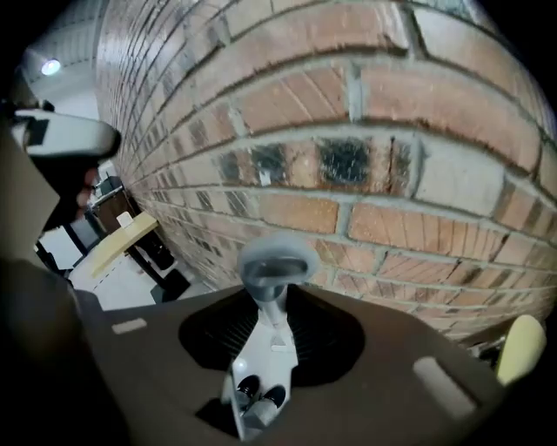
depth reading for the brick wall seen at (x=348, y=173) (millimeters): 110
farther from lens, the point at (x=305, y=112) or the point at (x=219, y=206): point at (x=219, y=206)
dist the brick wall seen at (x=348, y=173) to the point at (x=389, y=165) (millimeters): 37
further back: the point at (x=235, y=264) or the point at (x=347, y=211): point at (x=235, y=264)
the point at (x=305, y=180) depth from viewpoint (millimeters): 134
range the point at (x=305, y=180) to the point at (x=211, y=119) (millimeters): 150
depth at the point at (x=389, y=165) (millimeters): 88
